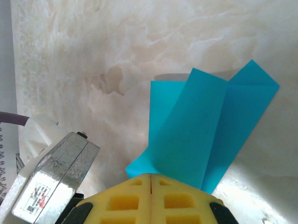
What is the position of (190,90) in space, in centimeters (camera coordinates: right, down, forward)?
(2.4, -1.4, 10.8)

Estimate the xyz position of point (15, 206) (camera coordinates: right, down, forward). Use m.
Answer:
(-0.072, 0.049, 0.097)

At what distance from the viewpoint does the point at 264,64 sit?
0.086m

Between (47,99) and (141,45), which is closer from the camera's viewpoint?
(141,45)

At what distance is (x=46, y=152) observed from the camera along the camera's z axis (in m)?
0.100

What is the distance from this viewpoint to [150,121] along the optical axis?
0.470 feet

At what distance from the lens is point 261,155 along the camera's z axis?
0.090m

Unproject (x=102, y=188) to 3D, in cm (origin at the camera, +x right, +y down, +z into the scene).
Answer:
(-5.4, 8.5, 21.0)

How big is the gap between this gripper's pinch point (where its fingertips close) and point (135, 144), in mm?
69

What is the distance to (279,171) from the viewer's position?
0.280 ft

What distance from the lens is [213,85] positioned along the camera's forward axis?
0.099m

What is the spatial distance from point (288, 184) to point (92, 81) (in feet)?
0.619

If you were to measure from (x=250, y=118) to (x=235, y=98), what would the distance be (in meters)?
0.013

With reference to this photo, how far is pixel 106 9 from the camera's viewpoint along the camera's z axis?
0.175 metres

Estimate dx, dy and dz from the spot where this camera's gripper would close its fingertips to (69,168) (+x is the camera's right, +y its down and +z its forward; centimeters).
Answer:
(-4.3, -0.6, 0.3)

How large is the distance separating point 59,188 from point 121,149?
0.271 feet

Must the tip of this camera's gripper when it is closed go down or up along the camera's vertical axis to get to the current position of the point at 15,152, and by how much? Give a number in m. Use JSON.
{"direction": "down", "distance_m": 0.099}

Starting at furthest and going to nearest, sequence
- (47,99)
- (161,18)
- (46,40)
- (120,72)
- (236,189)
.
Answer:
(47,99) → (46,40) → (120,72) → (161,18) → (236,189)

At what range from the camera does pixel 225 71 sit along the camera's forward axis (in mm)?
99

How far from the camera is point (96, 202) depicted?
0.064 meters

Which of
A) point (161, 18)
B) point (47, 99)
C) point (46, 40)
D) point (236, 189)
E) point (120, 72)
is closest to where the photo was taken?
point (236, 189)

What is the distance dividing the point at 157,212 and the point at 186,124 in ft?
0.194

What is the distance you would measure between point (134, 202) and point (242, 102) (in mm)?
70

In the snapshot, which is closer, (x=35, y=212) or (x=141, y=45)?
(x=35, y=212)

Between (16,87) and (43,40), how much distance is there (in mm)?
309

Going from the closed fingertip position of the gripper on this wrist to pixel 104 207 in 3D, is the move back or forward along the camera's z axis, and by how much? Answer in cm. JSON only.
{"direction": "back", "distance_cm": 3.1}

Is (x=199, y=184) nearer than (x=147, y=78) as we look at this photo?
Yes
